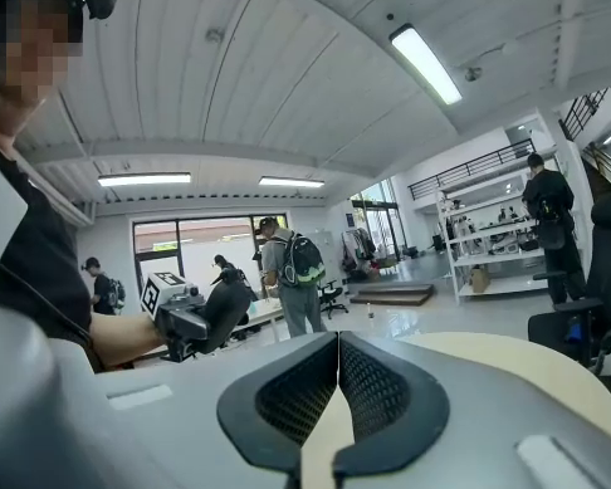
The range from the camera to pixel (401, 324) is 2.4 meters.
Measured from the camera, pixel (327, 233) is 5.0 meters away.
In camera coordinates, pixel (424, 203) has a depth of 5.3 meters.
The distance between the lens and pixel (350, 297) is 4.6 meters.
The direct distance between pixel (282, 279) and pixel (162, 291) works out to 1.5 meters.
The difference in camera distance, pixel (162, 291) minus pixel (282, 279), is -1.5 meters.
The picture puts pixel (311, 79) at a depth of 1.5 meters.
